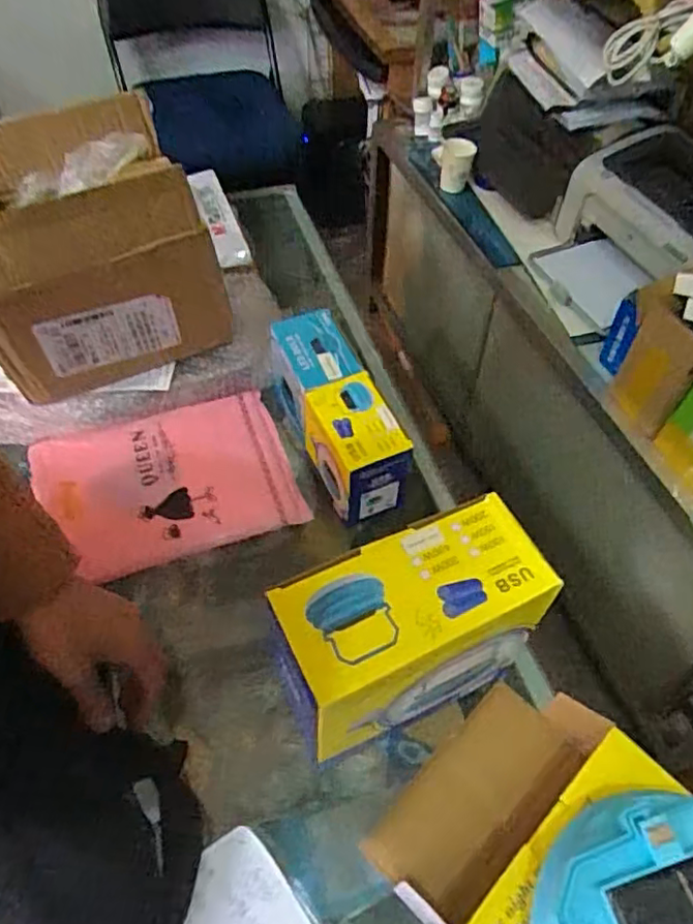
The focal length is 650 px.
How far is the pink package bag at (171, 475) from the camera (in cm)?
68.9
